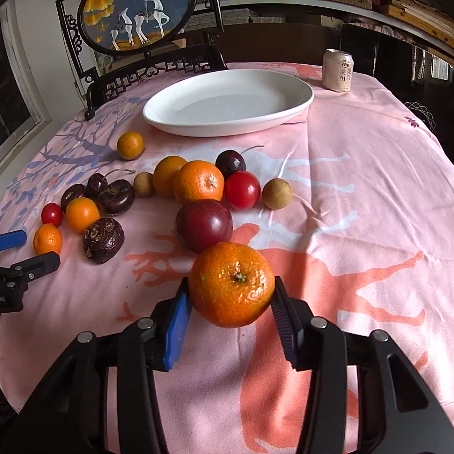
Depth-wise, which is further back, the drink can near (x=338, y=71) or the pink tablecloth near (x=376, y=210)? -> drink can
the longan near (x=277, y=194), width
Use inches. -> 0.9
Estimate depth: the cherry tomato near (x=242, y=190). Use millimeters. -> 160
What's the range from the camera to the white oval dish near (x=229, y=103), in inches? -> 11.7
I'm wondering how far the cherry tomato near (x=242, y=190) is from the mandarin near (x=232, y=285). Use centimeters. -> 8.4
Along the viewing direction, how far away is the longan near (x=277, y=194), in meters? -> 0.159
